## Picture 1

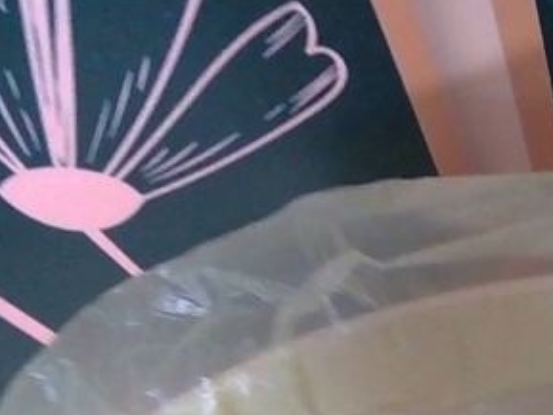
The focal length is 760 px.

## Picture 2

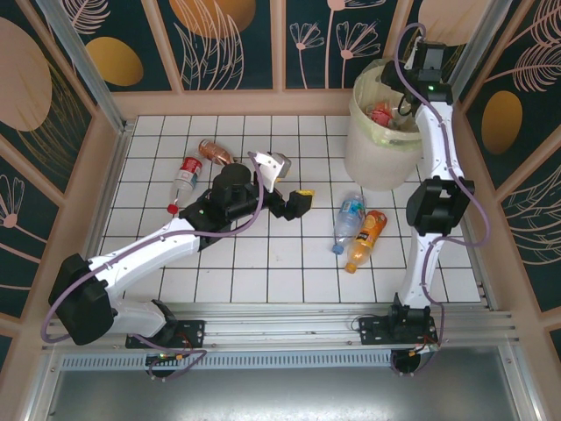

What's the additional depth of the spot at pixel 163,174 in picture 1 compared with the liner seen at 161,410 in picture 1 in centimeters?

13.6

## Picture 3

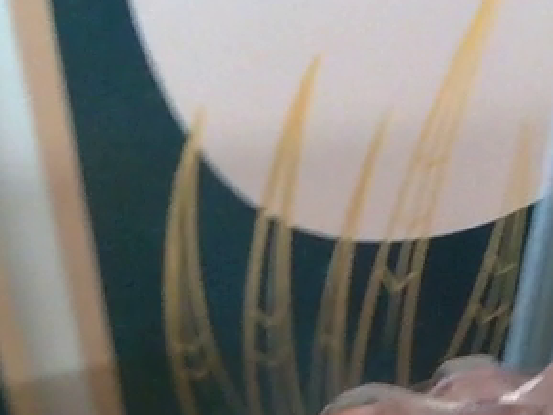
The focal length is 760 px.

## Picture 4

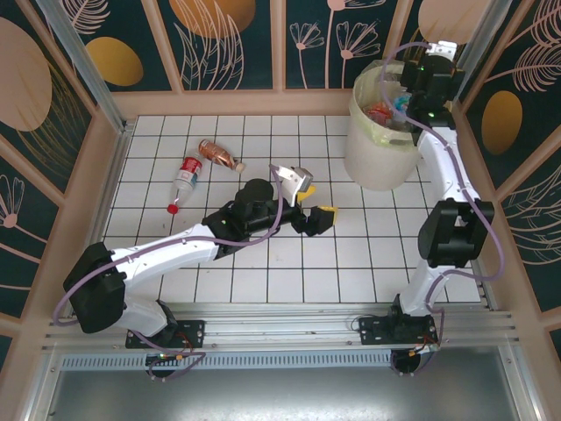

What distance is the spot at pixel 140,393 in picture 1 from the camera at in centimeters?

12.3

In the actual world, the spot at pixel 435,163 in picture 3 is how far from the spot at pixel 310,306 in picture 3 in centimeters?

8.7

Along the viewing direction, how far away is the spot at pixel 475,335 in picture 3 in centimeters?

39.4

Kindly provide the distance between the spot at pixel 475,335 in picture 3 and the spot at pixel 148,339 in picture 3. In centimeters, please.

17.3

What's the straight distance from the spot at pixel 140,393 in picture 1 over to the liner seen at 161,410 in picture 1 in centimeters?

0.5

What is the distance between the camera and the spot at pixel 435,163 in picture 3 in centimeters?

33.7

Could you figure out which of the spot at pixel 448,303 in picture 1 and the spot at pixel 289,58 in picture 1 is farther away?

spot at pixel 289,58 in picture 1

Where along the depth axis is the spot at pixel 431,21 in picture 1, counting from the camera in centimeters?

21.5

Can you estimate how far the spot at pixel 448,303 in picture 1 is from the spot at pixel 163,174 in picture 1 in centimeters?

14.9

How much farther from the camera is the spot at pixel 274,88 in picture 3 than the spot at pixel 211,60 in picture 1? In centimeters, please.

7.4

